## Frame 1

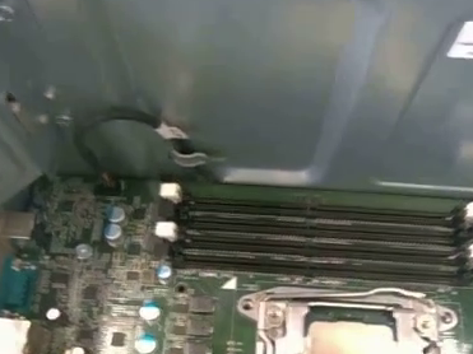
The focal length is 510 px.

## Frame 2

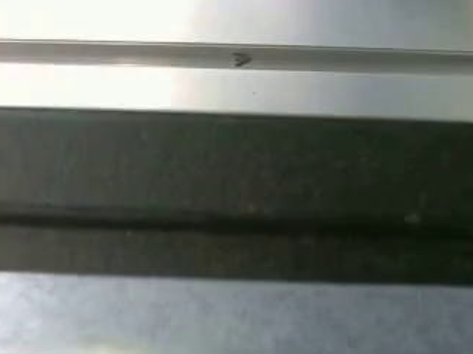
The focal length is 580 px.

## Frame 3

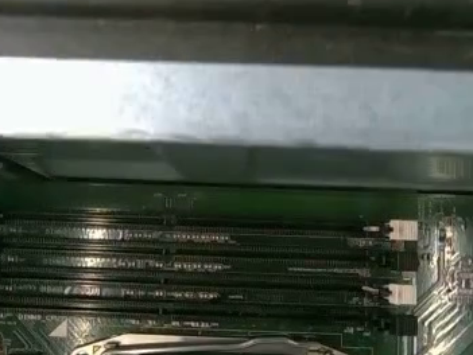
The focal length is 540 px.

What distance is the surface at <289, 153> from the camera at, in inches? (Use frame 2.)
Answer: 1.6 inches
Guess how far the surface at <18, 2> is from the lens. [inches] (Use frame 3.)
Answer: 1.7 inches
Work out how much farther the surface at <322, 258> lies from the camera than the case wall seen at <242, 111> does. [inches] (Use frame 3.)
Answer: 5.7 inches
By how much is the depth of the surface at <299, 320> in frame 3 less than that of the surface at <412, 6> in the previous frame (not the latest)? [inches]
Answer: 1.5 inches
